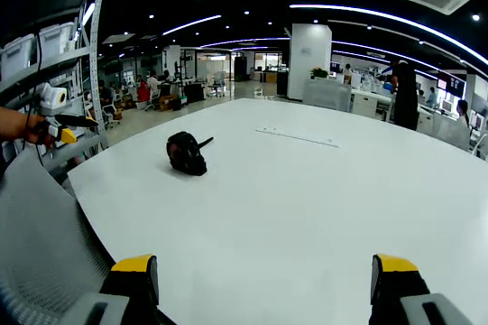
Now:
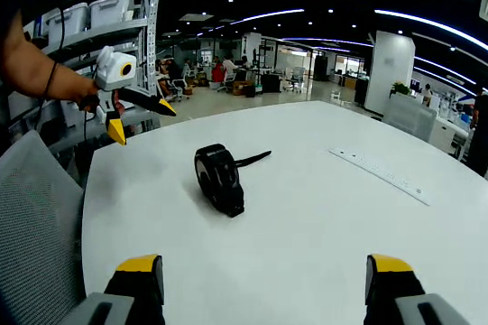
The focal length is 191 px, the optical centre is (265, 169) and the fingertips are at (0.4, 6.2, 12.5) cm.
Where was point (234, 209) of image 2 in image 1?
[200, 170]
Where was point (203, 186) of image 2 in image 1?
[175, 161]
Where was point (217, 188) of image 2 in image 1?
[187, 157]
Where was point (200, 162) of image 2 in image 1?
[173, 144]
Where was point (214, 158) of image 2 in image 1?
[182, 138]
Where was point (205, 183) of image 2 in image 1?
[178, 156]
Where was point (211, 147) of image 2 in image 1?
[178, 134]
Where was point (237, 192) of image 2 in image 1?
[201, 159]
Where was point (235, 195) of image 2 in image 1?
[200, 160]
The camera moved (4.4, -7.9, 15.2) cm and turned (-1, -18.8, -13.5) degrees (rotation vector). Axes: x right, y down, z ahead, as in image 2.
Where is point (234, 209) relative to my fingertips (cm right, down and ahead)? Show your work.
Same point in image 1: (200, 170)
Lens distortion: small
Corrected for the turn = (200, 170) rotated by (1, 18.8, 13.5) degrees = (266, 159)
Disparity in y = 159 - 209 = -50 px
Pixels from centre = 159 - 169 = -10 px
Depth = (focal length * move down - pixels from centre * move ahead) / disparity = (191 * (-7.9) - (-10) * 15.2) / (-50) = (-1508.9 - (-152)) / (-50) = -1356.9 / (-50) = 27.1 cm
Right of the camera: about -4.4 cm
Down from the camera: about 6.0 cm
From the fingertips = (right, down, depth) - fingertips = (-4.4, 6.0, 27.1) - (0.4, 6.2, 12.5) = (-4.8, -0.2, 14.6) cm
Between the fingers? no
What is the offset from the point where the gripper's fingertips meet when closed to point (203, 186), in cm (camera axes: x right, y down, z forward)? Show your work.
Same point in image 1: (175, 161)
Lens distortion: too large to triangulate
Depth by eye: about 29.5 cm
Right of the camera: about -10.0 cm
Down from the camera: about 2.8 cm
From the fingertips = (right, down, depth) - fingertips = (-10.0, 2.8, 29.5) - (0.4, 6.2, 12.5) = (-10.4, -3.4, 17.0) cm
Between the fingers? no
